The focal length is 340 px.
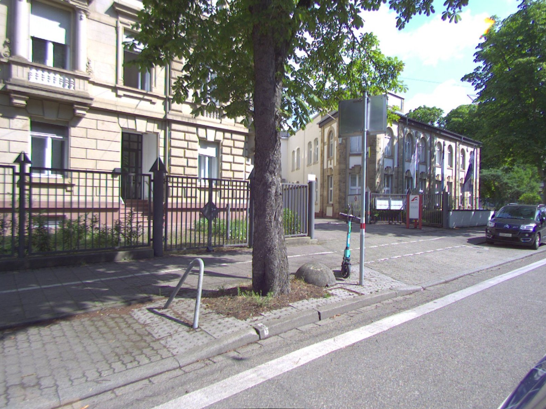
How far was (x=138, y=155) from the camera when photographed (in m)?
15.6

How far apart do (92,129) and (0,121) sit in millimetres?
2711

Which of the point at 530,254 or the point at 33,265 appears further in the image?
the point at 530,254

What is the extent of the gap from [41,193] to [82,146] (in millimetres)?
2094

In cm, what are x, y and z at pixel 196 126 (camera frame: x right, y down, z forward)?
(-345, -338, 1519)

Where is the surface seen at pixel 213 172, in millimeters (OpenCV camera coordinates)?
(-2916, -1504, 16562)

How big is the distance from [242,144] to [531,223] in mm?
12432

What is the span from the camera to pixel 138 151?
1560cm

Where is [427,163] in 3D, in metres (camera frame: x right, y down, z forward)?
(13.54, -3.46, 29.75)

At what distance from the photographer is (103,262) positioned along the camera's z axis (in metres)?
7.32

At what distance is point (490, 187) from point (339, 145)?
3542 cm

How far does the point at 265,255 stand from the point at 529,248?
399 inches

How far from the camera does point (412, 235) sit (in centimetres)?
1519

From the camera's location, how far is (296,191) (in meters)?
11.4

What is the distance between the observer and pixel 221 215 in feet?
31.3

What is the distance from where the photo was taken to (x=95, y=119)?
12689mm

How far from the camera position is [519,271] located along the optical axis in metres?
8.10

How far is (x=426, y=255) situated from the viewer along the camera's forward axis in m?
9.92

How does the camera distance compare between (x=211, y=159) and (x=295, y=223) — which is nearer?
(x=295, y=223)

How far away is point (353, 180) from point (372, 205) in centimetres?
529

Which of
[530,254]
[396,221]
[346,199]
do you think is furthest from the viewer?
[346,199]

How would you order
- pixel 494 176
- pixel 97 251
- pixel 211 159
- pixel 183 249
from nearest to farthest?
pixel 97 251 → pixel 183 249 → pixel 211 159 → pixel 494 176

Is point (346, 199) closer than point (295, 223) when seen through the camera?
No
